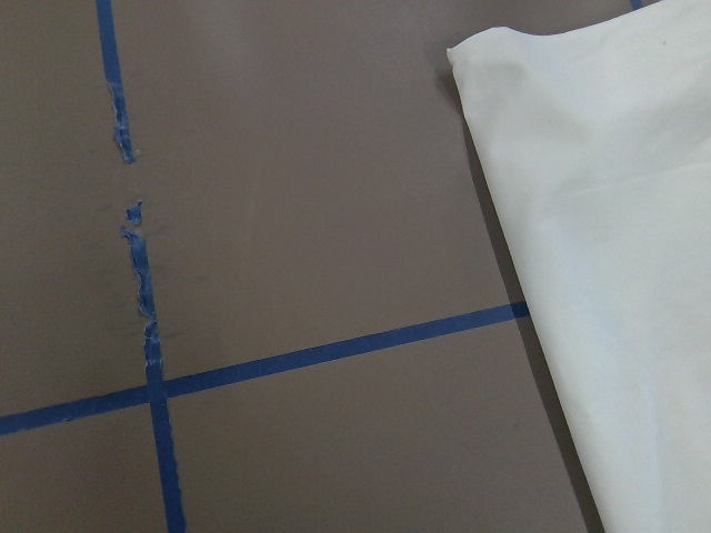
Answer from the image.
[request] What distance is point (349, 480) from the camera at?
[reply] 11.6in
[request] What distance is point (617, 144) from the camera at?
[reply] 14.6in
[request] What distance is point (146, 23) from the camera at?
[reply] 13.9in
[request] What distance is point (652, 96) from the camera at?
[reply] 15.2in
